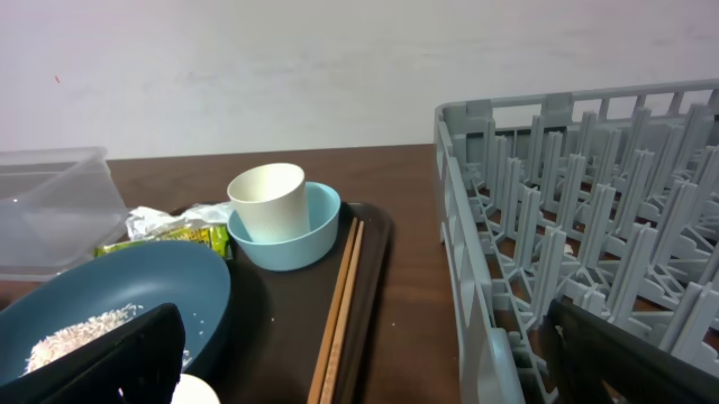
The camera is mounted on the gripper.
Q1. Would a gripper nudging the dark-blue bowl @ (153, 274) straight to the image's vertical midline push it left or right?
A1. right

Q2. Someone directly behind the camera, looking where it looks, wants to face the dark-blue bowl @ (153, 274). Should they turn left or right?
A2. left

